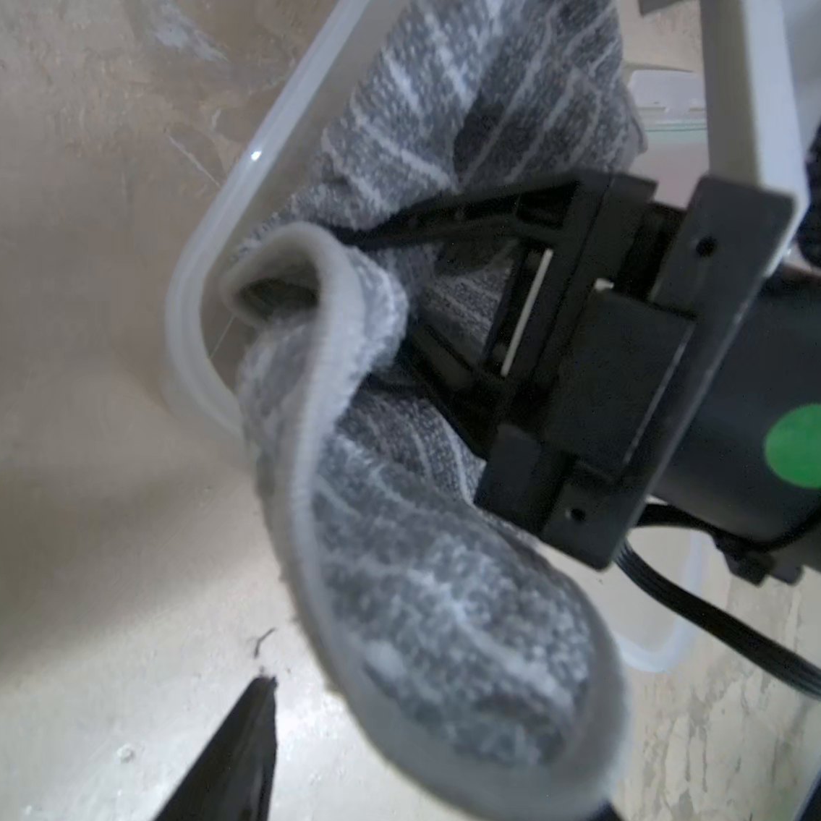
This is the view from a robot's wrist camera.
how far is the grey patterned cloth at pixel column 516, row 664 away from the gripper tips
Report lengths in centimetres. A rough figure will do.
4 centimetres
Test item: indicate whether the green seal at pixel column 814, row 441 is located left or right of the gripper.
right
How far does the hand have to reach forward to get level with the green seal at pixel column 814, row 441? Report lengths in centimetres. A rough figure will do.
2 centimetres
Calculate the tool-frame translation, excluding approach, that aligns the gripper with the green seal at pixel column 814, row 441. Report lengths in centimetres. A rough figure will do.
right 8 centimetres / up 4 centimetres
